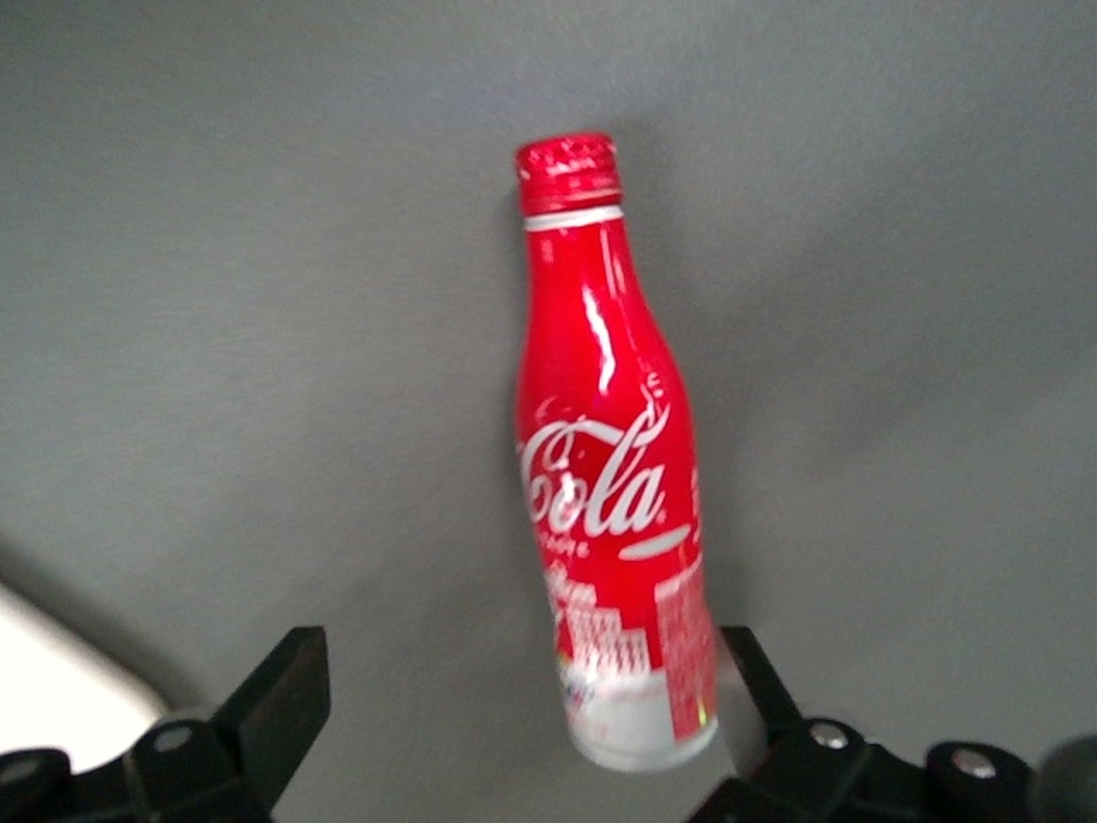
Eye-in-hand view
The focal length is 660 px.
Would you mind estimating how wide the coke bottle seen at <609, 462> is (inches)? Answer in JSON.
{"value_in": 1.9}

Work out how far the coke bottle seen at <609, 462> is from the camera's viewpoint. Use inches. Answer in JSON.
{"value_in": 6.7}

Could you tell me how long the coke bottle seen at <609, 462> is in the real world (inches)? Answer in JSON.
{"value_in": 7.0}

